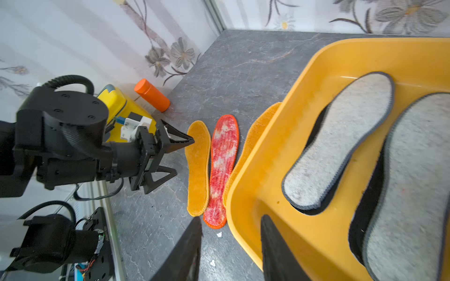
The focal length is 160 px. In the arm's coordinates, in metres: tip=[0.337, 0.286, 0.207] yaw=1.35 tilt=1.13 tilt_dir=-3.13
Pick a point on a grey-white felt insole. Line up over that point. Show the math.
Grey-white felt insole: at (360, 107)
Going straight down, the gripper lands at: (287, 244)
Offset right in the picture ≈ 0.154 m
Offset up in the picture ≈ 0.169 m
Picture right, in the arm's axes = (cos(yaw), sin(yaw)) = (cos(1.35), sin(1.35)) = (0.219, 0.976)
Picture up, in the arm's axes = (-sin(yaw), cos(yaw)) = (-0.976, 0.219)
Move = offset right × picture right + offset up × picture up = 0.154 × (0.219, 0.976) + 0.169 × (-0.976, 0.219) = (-0.131, 0.187) m
Target = tip + move = (0.337, 0.286) + (-0.131, 0.187) = (0.206, 0.473) m
Length of the move = √((-0.131)² + 0.187²) = 0.228 m
Lined up before the move (within 0.02 m)? 0.228 ≥ 0.02, so no
